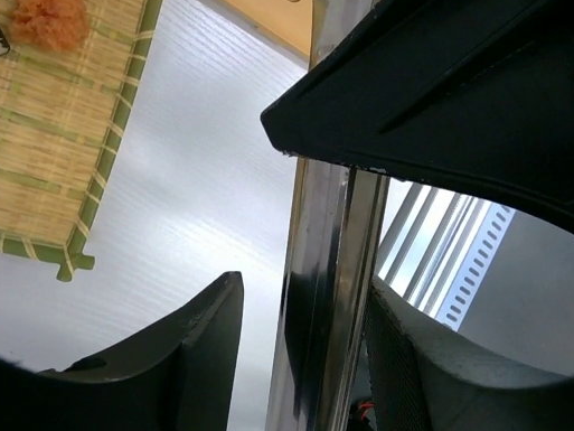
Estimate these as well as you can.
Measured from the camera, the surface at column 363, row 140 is 10.9 cm away.
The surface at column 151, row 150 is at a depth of 30.2 cm.
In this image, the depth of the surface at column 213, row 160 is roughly 32.1 cm.
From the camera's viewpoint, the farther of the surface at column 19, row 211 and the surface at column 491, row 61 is the surface at column 19, row 211.
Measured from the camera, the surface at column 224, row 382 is 11.9 cm away.
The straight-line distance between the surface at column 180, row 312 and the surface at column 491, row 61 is 9.1 cm.
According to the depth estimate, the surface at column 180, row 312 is 10.7 cm from the camera.
